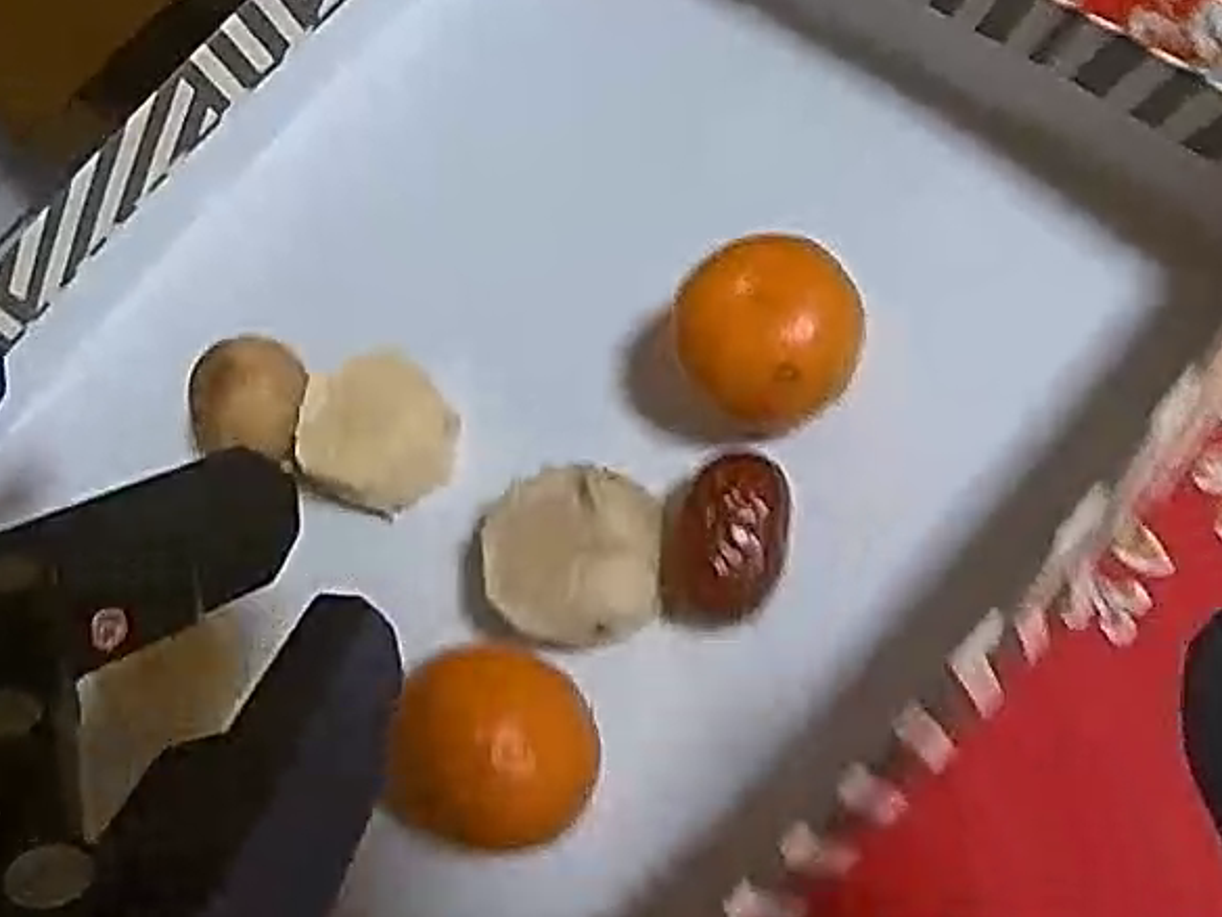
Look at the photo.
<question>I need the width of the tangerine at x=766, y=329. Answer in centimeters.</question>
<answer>3.1 centimeters</answer>
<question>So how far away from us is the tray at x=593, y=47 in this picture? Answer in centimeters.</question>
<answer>29.0 centimeters</answer>
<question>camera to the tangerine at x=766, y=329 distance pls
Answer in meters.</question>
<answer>0.209 meters</answer>
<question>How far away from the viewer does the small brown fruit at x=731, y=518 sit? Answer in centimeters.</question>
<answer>20.5 centimeters</answer>
